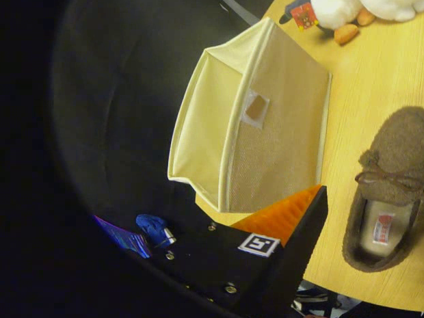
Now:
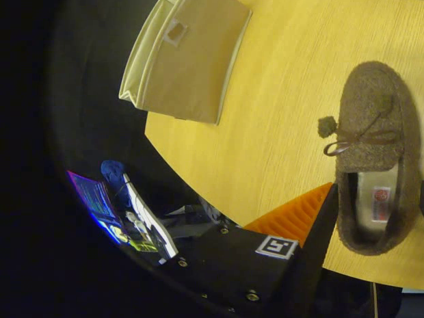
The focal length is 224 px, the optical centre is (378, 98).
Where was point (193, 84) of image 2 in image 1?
[287, 172]
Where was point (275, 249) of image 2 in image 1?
on the gripper
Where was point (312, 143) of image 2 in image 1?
out of view
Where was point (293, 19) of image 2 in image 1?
[397, 82]
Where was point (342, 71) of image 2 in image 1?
out of view
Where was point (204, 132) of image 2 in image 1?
hidden
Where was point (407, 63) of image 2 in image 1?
out of view
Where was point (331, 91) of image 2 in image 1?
out of view
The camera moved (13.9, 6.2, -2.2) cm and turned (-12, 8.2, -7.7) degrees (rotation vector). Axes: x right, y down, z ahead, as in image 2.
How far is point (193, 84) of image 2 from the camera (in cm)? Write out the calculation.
Same point in image 1: (287, 172)
Lens distortion: too large to triangulate
Depth ≈ 27.3 cm
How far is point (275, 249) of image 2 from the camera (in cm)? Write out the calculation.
Same point in image 1: it moves with the camera, so can't triangulate
Depth ≈ 6.0 cm
